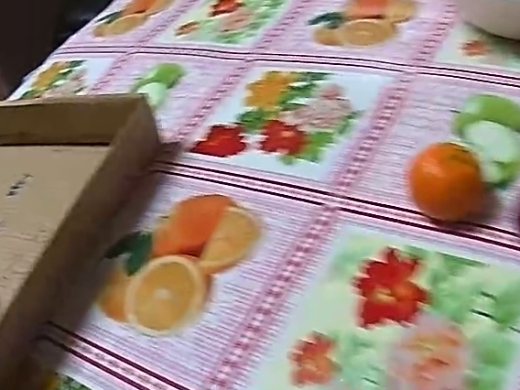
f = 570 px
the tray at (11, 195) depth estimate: 34.3cm
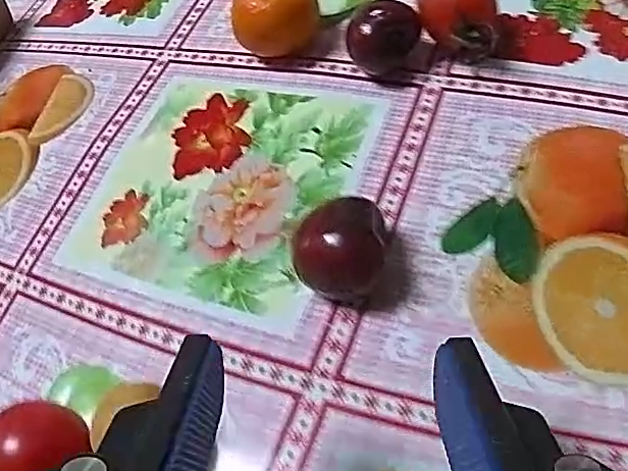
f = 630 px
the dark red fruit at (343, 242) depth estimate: 17.0cm
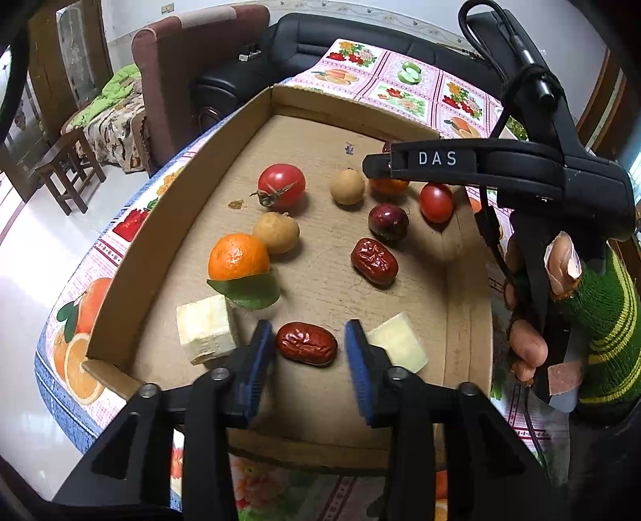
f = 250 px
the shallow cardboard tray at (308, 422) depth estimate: 11.0cm
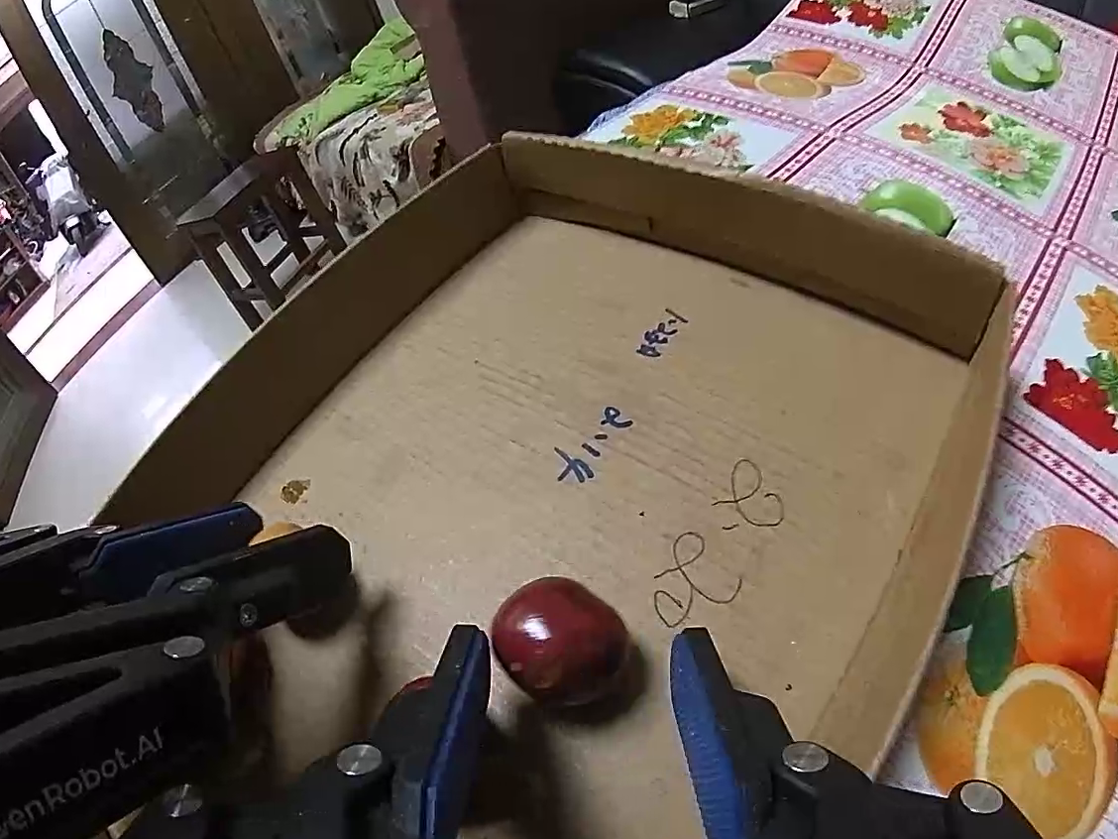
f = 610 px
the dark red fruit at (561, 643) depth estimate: 11.9cm
